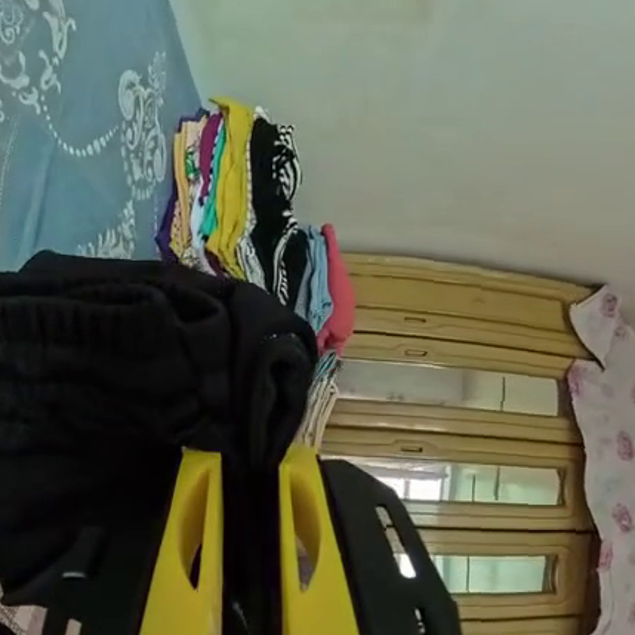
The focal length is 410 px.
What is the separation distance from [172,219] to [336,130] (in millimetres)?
605

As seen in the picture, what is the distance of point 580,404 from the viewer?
1551 millimetres

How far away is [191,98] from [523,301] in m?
1.47

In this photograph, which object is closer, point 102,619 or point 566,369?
point 102,619

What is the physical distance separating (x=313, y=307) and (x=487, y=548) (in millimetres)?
1152

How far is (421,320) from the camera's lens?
5.407ft

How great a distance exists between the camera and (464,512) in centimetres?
144.0

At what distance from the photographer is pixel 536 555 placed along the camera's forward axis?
1403mm

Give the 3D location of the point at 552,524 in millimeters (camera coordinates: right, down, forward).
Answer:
(1004, 753, 1426)

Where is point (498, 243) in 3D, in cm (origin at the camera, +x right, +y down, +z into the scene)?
(71.7, -32.9, 164.4)

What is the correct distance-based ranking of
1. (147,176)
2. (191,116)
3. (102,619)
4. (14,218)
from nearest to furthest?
1. (102,619)
2. (14,218)
3. (147,176)
4. (191,116)

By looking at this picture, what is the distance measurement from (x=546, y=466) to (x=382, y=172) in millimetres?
1268

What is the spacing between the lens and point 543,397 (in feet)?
5.31

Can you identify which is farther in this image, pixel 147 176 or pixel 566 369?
pixel 566 369

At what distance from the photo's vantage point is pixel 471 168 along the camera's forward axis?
4.181ft

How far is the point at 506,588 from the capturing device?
1359 millimetres

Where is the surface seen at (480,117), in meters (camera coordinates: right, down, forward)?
(0.444, -0.569, 1.086)

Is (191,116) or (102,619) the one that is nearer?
(102,619)

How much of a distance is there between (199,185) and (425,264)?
1155 mm

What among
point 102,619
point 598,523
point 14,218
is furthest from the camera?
point 598,523

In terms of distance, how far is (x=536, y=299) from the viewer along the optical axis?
5.734ft

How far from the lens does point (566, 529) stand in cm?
141.8

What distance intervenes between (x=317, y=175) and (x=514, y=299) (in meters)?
0.98
